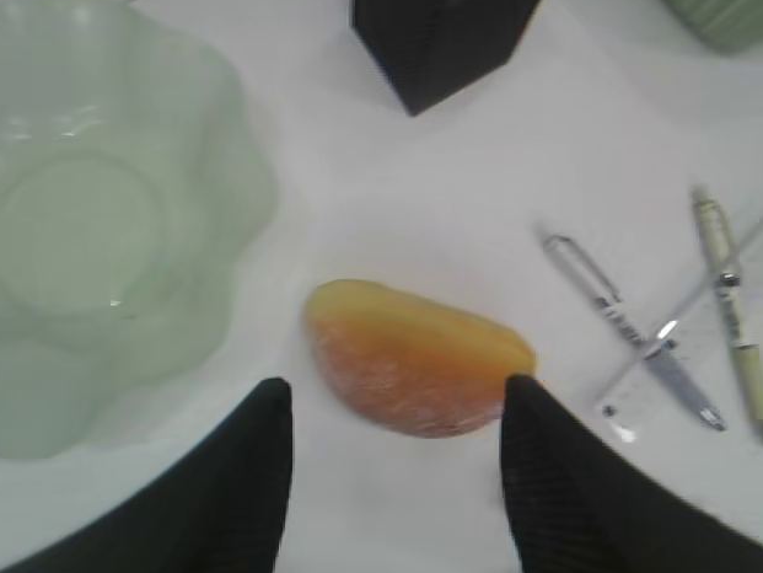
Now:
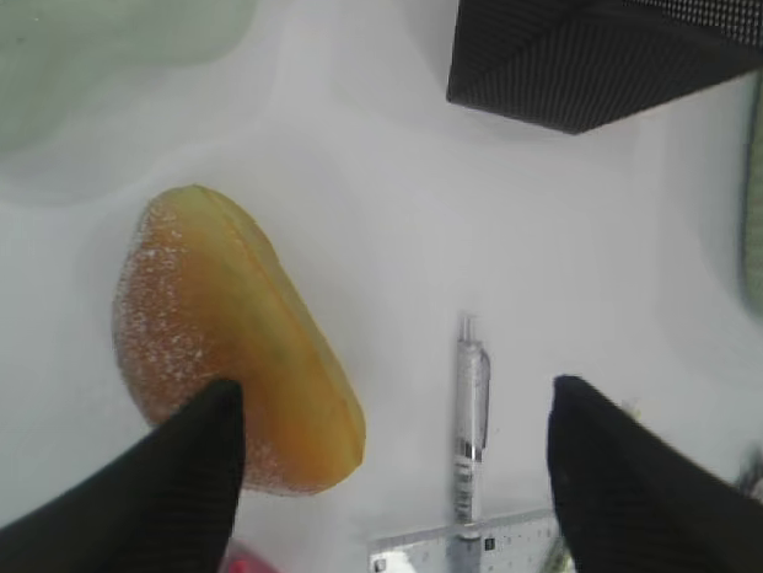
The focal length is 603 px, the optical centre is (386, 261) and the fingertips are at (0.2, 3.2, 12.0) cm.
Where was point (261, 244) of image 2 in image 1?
[374, 287]
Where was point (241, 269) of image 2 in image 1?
[376, 308]
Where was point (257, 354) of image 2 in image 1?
[421, 342]
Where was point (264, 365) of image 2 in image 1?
[431, 345]
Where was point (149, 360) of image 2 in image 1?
[370, 389]
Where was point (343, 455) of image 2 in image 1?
[518, 358]
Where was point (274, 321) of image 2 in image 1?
[416, 319]
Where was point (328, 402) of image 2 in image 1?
[484, 337]
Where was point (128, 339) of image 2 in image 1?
[351, 389]
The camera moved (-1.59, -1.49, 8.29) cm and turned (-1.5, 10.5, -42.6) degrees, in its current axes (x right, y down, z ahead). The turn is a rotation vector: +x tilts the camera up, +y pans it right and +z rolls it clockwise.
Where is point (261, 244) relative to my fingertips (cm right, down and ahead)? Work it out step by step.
Same point in image 1: (374, 287)
Lens distortion: small
With the camera's turn undone = (374, 287) rotated by (1.5, -10.5, 42.6) degrees = (263, 218)
Disparity in y = 218 − 244 = -26 px
Pixels from centre = 218 − 261 = -43 px
Depth = (focal length × move down − pixels from centre × move ahead) / disparity = (603 × (-1.49) − (-43) × 8.29) / (-26) = (-898.47 − (-356.47)) / (-26) = -542 / (-26) = 20.8 cm
Right of the camera = (x − centre x) × depth / focal length = (261 − 386) × 20.8 / 603 = -4.3 cm
Down from the camera = (y − centre y) × depth / focal length = (244 − 261) × 20.8 / 603 = -0.6 cm
From the fingertips = (right, down, depth) − fingertips = (-4.3, -0.6, 20.8) − (0.2, 3.2, 12.0) = (-4.5, -3.8, 8.8) cm
Is that point where the fingertips would close? no
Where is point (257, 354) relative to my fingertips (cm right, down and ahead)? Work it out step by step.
Same point in image 1: (421, 342)
Lens distortion: small
With the camera's turn undone = (421, 342) rotated by (1.5, -10.5, 42.6) degrees = (261, 291)
Disparity in y = 291 − 354 = -63 px
Pixels from centre = 291 − 261 = 30 px
Depth = (focal length × move down − pixels from centre × move ahead) / disparity = (603 × (-1.49) − 30 × 8.29) / (-63) = (-898.47 − 248.7) / (-63) = -1147.17 / (-63) = 18.2 cm
Right of the camera = (x − centre x) × depth / focal length = (257 − 386) × 18.2 / 603 = -3.9 cm
Down from the camera = (y − centre y) × depth / focal length = (354 − 261) × 18.2 / 603 = 2.8 cm
From the fingertips = (right, down, depth) − fingertips = (-3.9, 2.8, 18.2) − (0.2, 3.2, 12.0) = (-4.1, -0.4, 6.2) cm
Is that point where the fingertips would close? no
